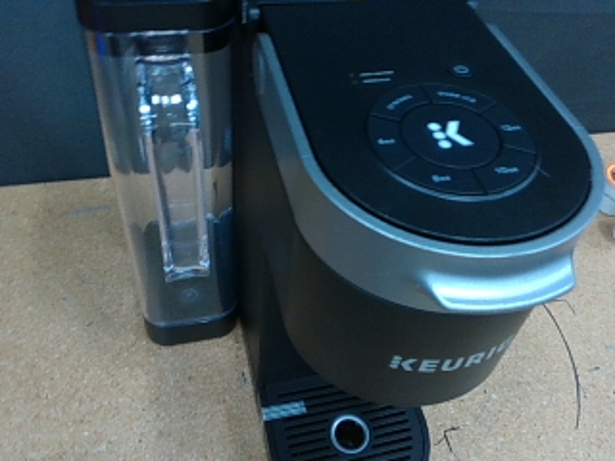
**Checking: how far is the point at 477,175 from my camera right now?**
About 214 millimetres from the camera.

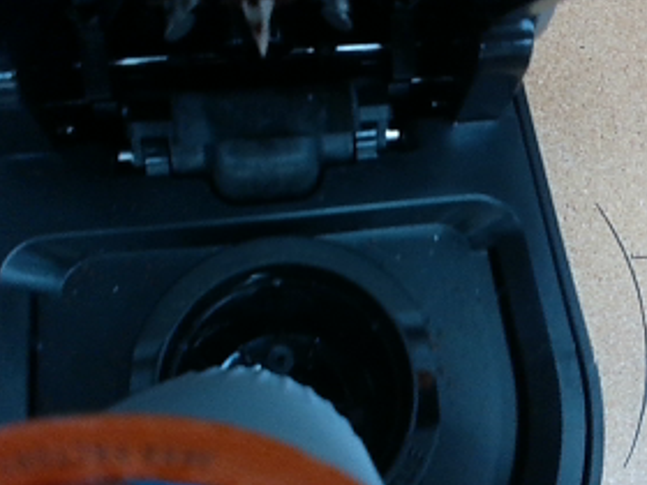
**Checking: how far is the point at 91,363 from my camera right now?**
About 139 millimetres from the camera.

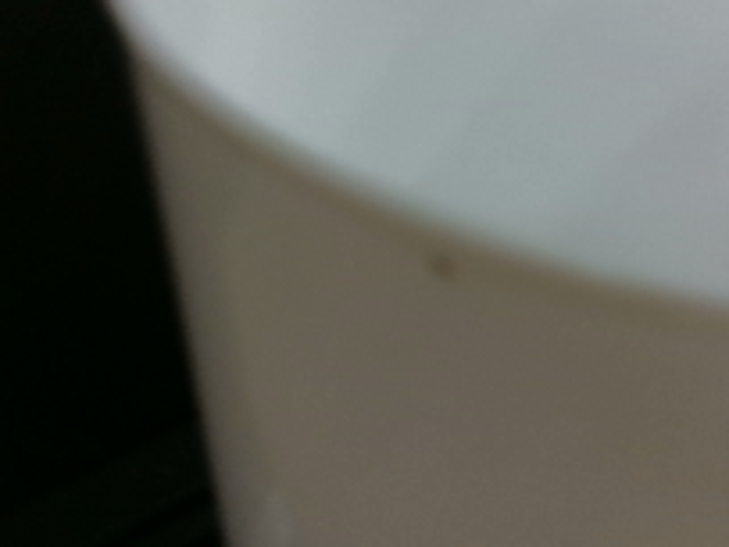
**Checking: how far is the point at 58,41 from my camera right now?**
About 108 millimetres from the camera.

